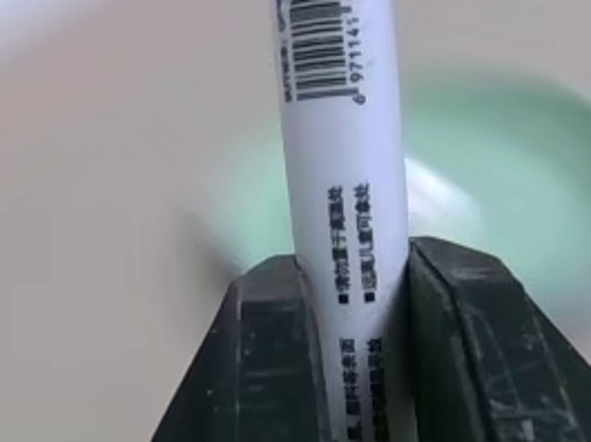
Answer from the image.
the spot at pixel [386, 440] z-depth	10 cm.
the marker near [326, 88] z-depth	9 cm.
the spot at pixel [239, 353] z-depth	7 cm.
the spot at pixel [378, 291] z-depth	9 cm.
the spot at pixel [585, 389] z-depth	7 cm.
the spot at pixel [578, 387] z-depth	7 cm.
